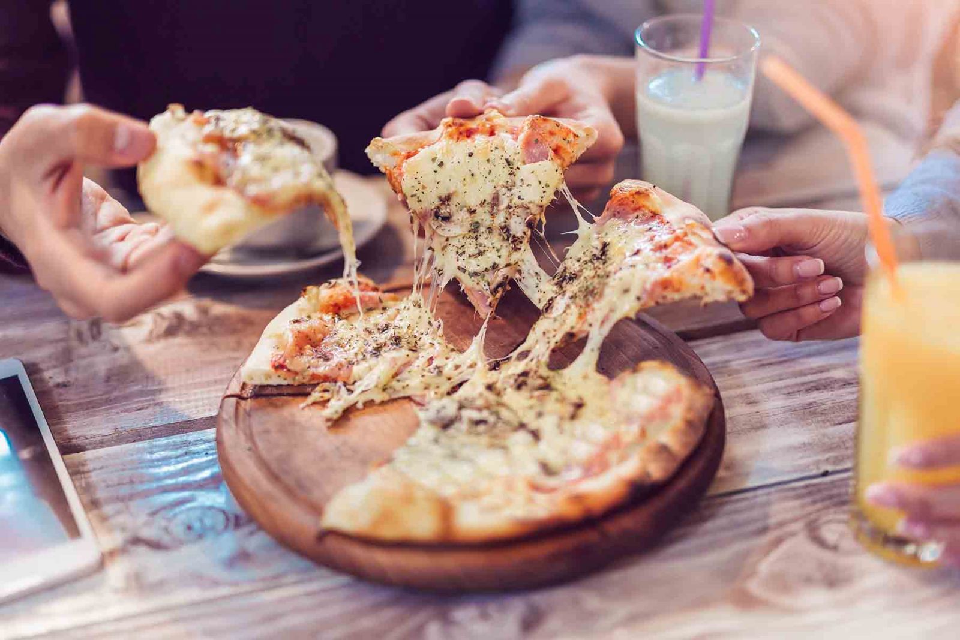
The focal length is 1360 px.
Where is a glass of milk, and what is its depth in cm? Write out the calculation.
Pixel: (694, 107)
Edges: (692, 14), (694, 204)
Apparent size = √((694 − 692)² + (204 − 14)²) = 190 px
Physical size ≈ 14.0 cm
Depth = focal length × physical size ÷ apparent size = 1360 × 14.0 ÷ 190 = 100.2 cm
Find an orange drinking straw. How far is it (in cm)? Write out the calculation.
Pixel: (851, 144)
Edges: (776, 56), (895, 288)
Apparent size = √((895 − 776)² + (288 − 56)²) = 261 px
Physical size ≈ 12.0 cm
Depth = focal length × physical size ÷ apparent size = 1360 × 12.0 ÷ 261 = 62.5 cm
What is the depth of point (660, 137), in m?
1.014
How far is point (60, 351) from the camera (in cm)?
91.4
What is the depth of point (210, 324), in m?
0.944
